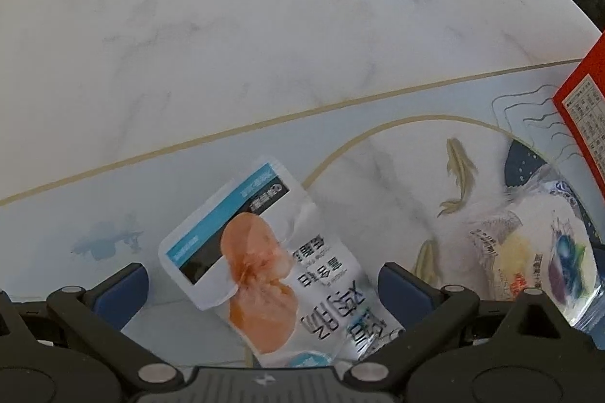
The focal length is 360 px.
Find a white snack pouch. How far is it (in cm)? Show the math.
Position in the image: (258, 255)
Endpoints: (228, 322), (339, 239)
Size in the image = √((339 − 228)² + (322 − 239)²) = 139 px
Actual size ≈ 6.2 cm
Distance = focal length × actual size / size in the image = 360 × 6.2 / 139 = 16.1 cm
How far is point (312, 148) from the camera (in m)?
0.189
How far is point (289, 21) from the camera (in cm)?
23.4
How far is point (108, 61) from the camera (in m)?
0.213
